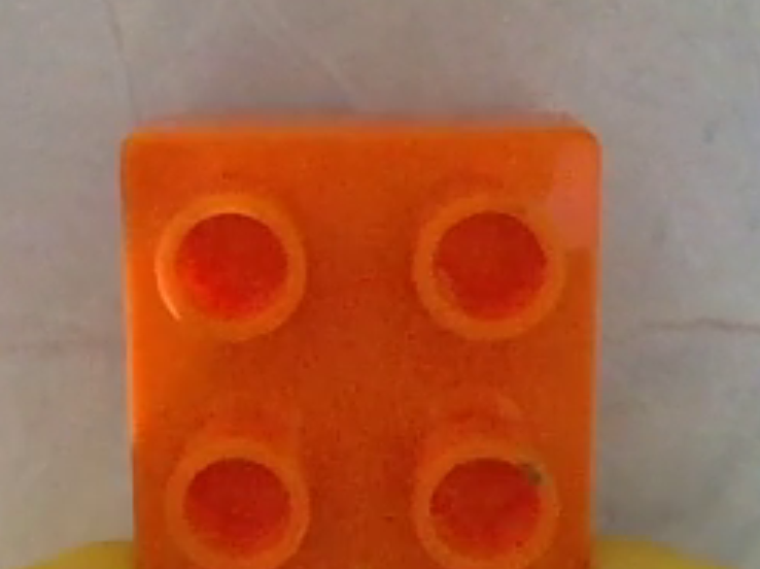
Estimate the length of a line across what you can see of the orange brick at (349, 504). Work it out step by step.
Physical span ≈ 3.0 cm
Edge pixels: (137, 504), (588, 504)
Apparent span = 588 − 137 = 451 px
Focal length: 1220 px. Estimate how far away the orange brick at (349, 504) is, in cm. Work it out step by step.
Distance from the camera = focal length × physical span ÷ apparent span = 1220 × 3.0 ÷ 451 = 8.1 cm
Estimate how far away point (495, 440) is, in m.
0.08
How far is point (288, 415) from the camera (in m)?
0.08
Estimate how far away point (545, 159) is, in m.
0.08
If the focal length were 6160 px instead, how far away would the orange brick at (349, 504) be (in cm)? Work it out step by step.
Distance from the camera = focal length × physical span ÷ apparent span = 6160 × 3.0 ÷ 451 = 41.0 cm
